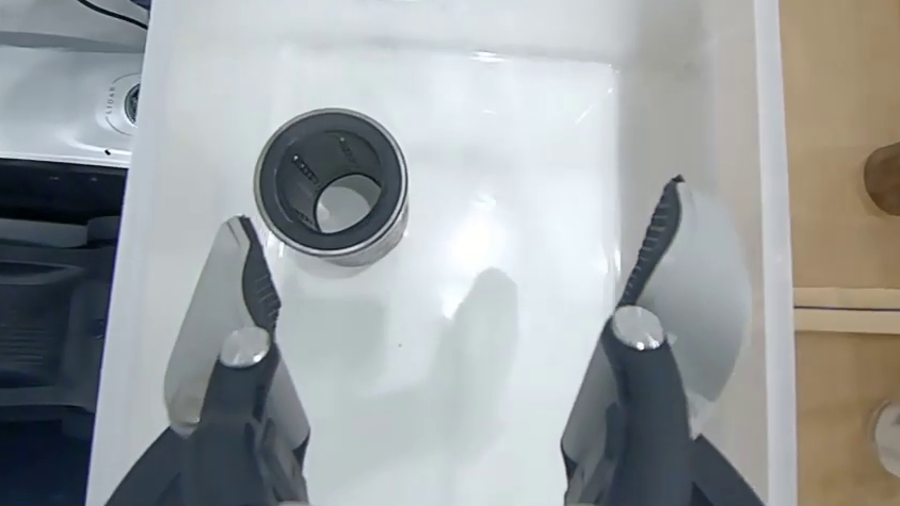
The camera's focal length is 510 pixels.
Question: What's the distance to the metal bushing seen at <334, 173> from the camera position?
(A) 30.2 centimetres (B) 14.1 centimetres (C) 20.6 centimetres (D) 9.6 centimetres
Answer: C

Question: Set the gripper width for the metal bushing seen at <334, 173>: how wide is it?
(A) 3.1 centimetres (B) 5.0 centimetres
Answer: B

